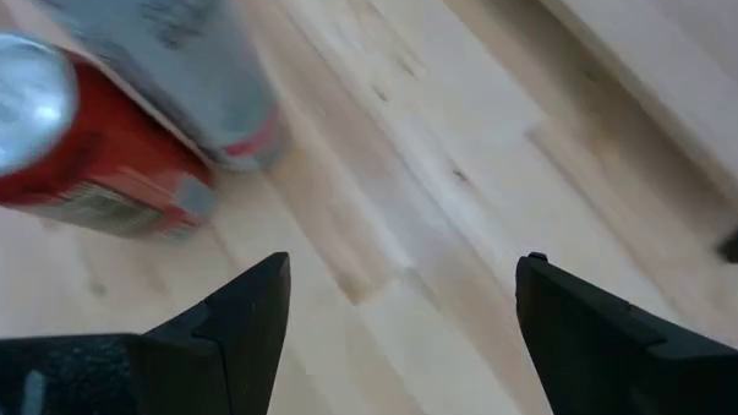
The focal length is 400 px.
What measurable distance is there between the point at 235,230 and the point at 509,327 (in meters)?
0.175

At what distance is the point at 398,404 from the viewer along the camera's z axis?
220 mm

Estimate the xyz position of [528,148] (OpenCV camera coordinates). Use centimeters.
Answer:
(10.4, -3.8, 25.5)

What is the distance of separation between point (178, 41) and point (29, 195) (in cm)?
7.7

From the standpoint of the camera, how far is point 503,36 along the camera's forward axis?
27.6 centimetres

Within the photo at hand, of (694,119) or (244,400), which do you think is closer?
(244,400)

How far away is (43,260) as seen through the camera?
0.801 feet

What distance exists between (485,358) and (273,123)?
181 millimetres

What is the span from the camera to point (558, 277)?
0.293 ft

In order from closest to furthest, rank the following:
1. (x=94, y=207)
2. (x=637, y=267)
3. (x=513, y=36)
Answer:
(x=94, y=207) → (x=637, y=267) → (x=513, y=36)

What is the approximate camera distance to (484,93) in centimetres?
26.6

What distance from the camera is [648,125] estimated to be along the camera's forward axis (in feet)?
0.839

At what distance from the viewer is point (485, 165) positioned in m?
0.253

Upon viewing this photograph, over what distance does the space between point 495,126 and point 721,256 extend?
156 millimetres

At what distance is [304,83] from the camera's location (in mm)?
272

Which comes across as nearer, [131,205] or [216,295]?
[216,295]

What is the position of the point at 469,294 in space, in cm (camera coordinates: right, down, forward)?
(6.0, 5.2, 23.4)

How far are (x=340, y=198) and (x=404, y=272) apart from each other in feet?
0.198

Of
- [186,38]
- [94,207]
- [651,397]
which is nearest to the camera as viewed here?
[651,397]

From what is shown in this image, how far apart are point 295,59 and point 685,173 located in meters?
0.268

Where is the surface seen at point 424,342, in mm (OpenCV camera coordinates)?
(32, 78, 228)

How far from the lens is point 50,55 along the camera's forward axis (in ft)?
0.464
